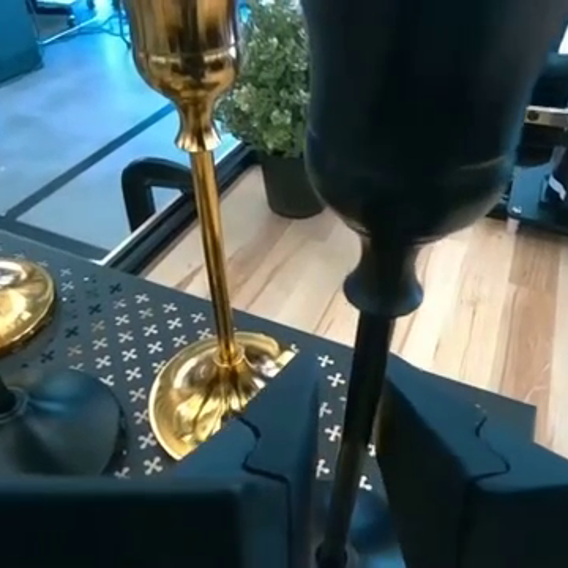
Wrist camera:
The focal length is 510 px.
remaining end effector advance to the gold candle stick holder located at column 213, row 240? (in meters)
0.053 meters ahead.
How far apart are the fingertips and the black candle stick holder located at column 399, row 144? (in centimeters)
Distance is 6.4 centimeters.
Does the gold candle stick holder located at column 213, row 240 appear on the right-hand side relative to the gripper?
No.
